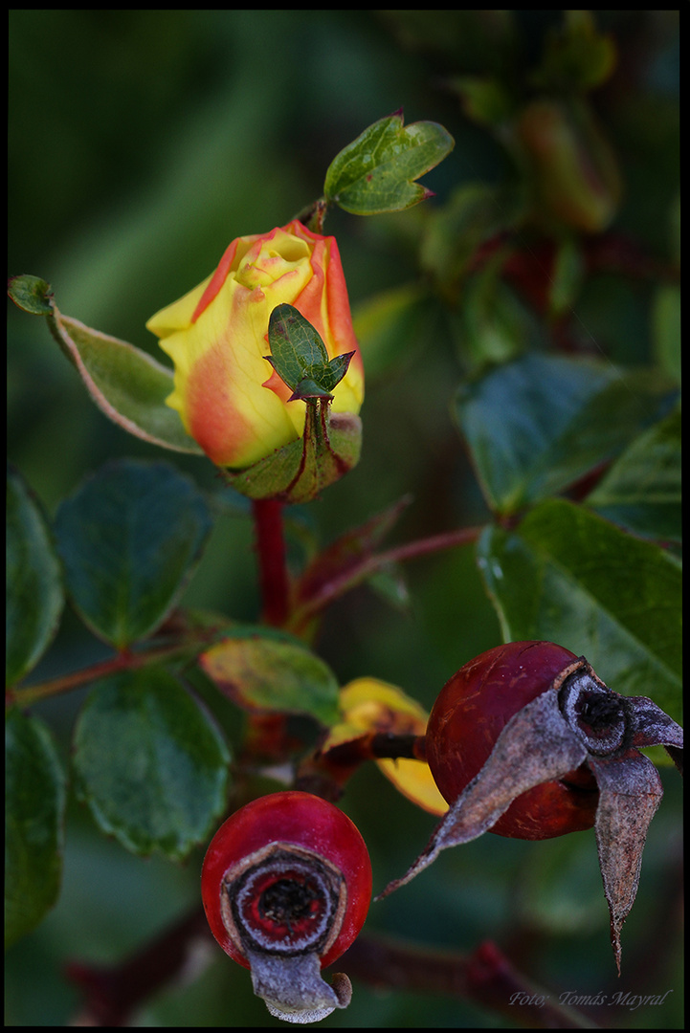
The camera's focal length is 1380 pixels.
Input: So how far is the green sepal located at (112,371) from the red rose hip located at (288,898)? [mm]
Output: Roughly 57 millimetres
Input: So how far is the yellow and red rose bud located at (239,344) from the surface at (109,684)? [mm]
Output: Roughly 57 millimetres
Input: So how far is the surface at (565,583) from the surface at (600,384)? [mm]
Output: Roughly 40 millimetres
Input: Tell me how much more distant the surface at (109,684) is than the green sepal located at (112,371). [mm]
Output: Roughly 26 millimetres
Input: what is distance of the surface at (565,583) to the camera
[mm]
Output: Roughly 166 millimetres
